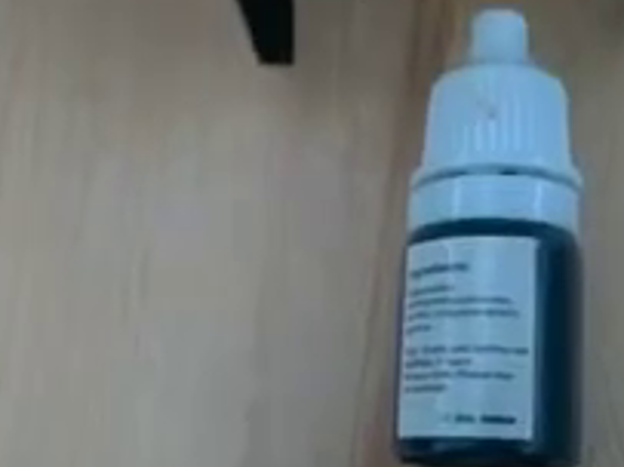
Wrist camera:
What's the 3D distance pixel (296,428) to pixel (318,136)?
(a) 0.4 centimetres (b) 1.6 centimetres (c) 0.8 centimetres (d) 3.3 centimetres
d
Say the depth of pixel (158,419).
(a) 11.0 centimetres (b) 6.7 centimetres
a
How far does the camera sit from pixel (419,127)?
(a) 7.3 centimetres (b) 11.3 centimetres
b
If you stretched a string from pixel (213,170) straight to pixel (373,400), how long would it be?
(a) 12.6 centimetres (b) 1.6 centimetres (c) 3.2 centimetres (d) 6.3 centimetres
c
Give the 3D distance separating pixel (93,259) and pixel (158,419).
(a) 0.9 centimetres (b) 0.2 centimetres (c) 0.4 centimetres (d) 2.0 centimetres
d
